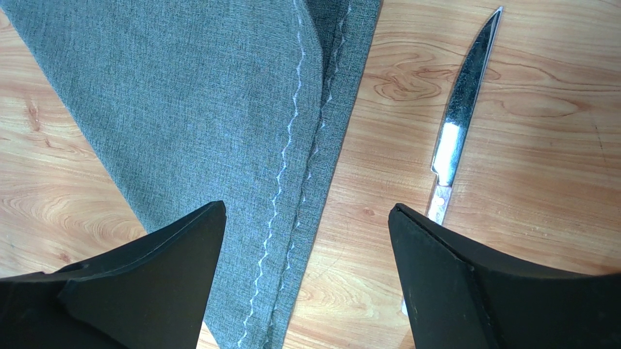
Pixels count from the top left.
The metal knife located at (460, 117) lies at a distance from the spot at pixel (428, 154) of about thirty-four millimetres.
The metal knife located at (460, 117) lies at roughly two hundred nineteen millimetres from the camera.
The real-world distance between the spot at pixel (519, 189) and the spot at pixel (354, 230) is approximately one hundred twenty-four millimetres.
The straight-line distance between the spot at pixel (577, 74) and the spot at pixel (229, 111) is two hundred forty-seven millimetres.
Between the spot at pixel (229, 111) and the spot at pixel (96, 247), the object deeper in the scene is the spot at pixel (96, 247).
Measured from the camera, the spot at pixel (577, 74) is one hundred ninety-five millimetres away.
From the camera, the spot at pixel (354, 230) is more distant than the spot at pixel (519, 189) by forty-three millimetres.
